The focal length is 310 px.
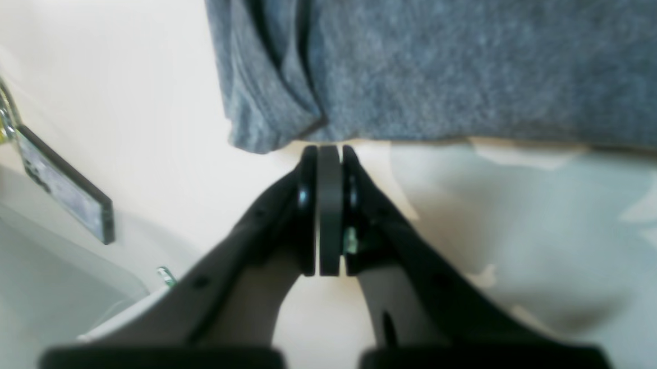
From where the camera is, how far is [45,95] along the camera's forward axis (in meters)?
0.29

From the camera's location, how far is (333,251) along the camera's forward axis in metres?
0.10

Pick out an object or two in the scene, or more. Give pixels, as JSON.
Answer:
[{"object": "phone", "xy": [65, 185]}, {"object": "t-shirt", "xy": [466, 61]}]

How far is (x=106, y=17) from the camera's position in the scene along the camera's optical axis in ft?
0.61

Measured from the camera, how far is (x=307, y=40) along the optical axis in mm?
131

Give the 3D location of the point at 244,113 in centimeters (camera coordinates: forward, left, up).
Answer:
(16.0, 4.4, 3.7)

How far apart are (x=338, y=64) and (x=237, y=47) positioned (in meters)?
0.05

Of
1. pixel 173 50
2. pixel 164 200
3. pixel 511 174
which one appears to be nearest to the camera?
pixel 511 174

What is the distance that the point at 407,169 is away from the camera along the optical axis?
0.14 m

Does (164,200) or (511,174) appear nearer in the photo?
(511,174)

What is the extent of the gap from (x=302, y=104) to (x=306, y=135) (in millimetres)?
18

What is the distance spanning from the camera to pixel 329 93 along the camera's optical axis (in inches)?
5.37

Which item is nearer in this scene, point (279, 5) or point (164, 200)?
point (279, 5)

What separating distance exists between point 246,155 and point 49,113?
0.27 metres

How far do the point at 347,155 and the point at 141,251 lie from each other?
0.39 m

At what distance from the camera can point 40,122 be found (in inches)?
13.11

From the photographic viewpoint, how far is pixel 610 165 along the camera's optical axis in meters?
0.10

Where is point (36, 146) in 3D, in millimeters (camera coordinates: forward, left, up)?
(353, 345, 45)
